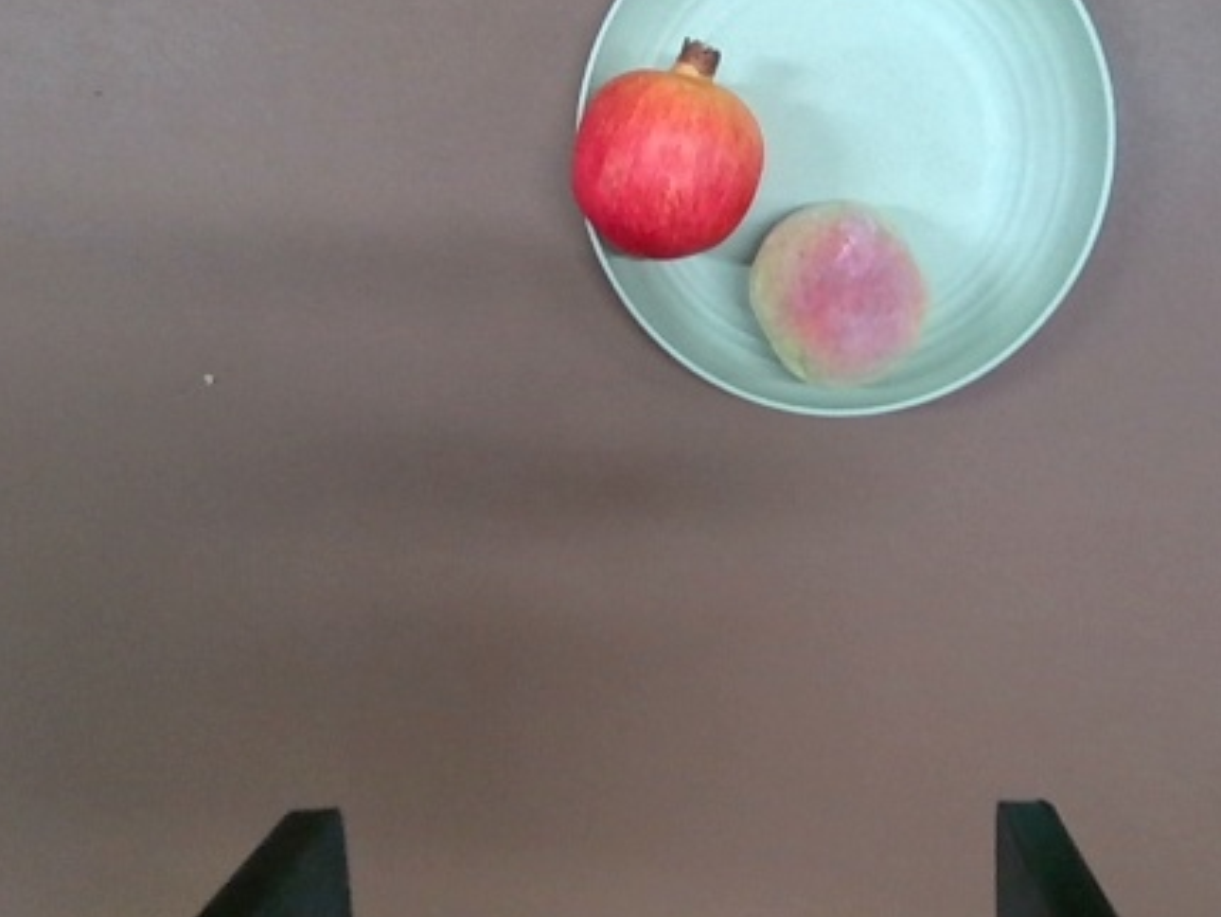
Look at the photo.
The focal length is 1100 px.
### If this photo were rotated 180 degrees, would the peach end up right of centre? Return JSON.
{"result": "no"}

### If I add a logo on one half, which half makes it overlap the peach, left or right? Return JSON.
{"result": "right"}

